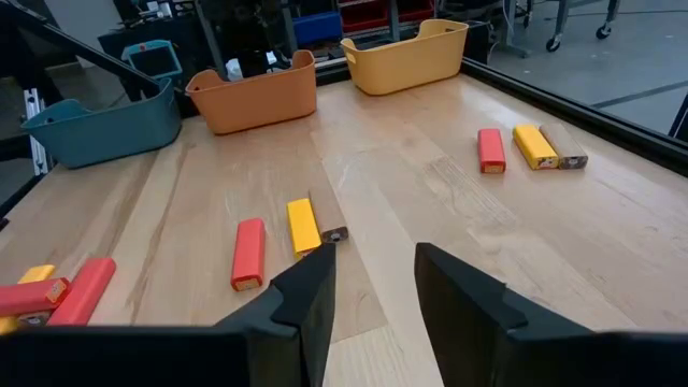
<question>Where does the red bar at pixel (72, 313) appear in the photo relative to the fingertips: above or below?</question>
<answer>Below.</answer>
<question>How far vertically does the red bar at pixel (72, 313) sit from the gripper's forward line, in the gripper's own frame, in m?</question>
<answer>Down by 0.126 meters.</answer>
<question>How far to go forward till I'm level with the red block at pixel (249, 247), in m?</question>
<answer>Approx. 0.171 meters.</answer>
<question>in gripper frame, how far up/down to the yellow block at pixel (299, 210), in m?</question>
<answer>Down by 0.076 meters.</answer>
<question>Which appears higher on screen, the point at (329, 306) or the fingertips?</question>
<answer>The fingertips.</answer>
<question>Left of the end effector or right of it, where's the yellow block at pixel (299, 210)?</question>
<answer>Left.</answer>
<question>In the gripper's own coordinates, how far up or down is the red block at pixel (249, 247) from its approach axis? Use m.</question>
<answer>Down by 0.093 meters.</answer>
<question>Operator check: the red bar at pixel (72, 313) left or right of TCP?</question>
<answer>Left.</answer>
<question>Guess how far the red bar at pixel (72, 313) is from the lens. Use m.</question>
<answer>Approx. 0.271 meters.</answer>
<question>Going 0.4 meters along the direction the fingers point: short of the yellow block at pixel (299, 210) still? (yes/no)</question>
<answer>No.</answer>
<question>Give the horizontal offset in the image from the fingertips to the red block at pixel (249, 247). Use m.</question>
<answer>Left by 0.094 meters.</answer>
